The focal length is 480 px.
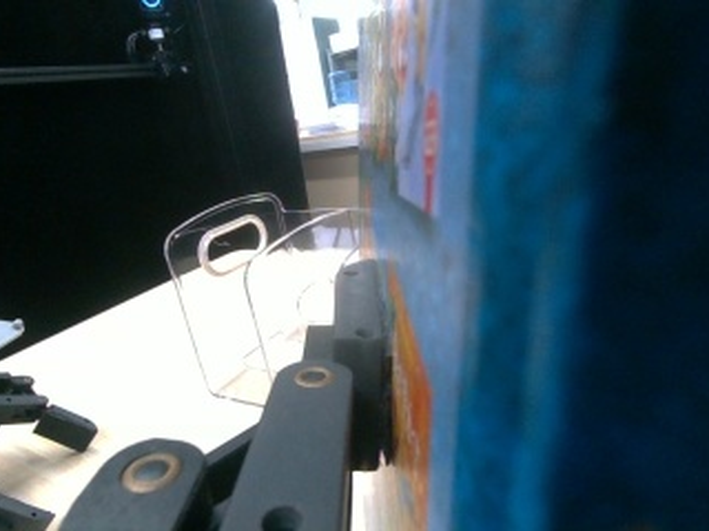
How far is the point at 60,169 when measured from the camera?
4.215 ft

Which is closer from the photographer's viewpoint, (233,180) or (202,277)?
(202,277)

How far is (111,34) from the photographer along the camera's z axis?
1418 millimetres

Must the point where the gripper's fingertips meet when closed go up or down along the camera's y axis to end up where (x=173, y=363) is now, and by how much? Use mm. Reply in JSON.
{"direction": "down", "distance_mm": 91}

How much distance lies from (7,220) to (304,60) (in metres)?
1.383

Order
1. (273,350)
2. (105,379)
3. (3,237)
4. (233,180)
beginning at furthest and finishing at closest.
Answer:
(233,180) > (3,237) > (105,379) > (273,350)

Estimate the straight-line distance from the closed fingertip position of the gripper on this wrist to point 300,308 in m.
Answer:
0.285

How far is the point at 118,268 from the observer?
1.426 m

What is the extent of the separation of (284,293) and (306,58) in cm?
197.5

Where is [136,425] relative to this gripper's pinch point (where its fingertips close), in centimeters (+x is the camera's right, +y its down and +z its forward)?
(-18.7, 12.3, 27.8)

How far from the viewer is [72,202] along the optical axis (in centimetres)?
131.0

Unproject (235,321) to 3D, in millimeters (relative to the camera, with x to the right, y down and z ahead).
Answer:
(-103, 49, 415)

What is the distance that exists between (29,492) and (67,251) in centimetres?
112.7

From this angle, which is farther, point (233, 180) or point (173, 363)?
point (233, 180)

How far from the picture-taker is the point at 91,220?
1358 mm

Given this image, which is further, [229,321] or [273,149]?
[273,149]

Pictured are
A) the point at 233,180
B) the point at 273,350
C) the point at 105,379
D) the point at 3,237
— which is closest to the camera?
the point at 273,350

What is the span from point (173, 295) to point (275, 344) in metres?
0.368

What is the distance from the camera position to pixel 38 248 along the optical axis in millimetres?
1236

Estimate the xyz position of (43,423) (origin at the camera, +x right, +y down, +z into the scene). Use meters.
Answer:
(-0.231, 0.118, 0.352)

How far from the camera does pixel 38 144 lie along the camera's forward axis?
1.239m

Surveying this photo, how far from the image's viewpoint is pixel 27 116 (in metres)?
1.217

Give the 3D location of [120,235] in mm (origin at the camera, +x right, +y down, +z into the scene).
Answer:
(-701, -90, 1431)

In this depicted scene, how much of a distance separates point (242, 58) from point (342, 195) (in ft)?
2.056

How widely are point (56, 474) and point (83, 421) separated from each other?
40 mm

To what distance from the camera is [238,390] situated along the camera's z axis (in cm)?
40.8
